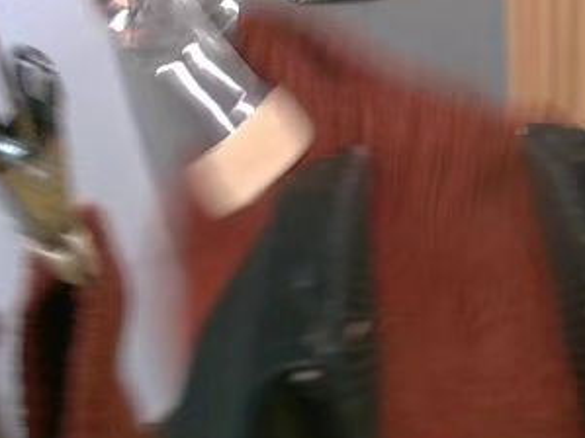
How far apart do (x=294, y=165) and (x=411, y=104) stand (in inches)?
0.80

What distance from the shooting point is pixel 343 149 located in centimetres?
11.2

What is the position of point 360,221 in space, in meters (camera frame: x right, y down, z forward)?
(0.008, 0.000, 0.091)

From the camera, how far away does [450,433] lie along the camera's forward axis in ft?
0.304

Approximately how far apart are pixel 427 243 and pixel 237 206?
29 mm

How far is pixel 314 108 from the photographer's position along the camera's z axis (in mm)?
121

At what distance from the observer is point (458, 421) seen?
0.093 metres

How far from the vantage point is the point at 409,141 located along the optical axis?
0.115 metres

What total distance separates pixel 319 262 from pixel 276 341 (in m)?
0.011

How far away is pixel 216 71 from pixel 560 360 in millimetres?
68

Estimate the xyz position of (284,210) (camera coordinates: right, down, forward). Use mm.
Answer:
(-1, -1, 95)

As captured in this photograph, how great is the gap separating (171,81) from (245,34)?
1.5cm

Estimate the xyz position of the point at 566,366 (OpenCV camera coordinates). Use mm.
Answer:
(30, 16, 84)

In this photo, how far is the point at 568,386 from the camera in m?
0.085

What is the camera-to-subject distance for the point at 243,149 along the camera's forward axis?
4.74 inches

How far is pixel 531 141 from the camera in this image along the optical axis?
4.17 inches

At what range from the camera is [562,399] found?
0.087m
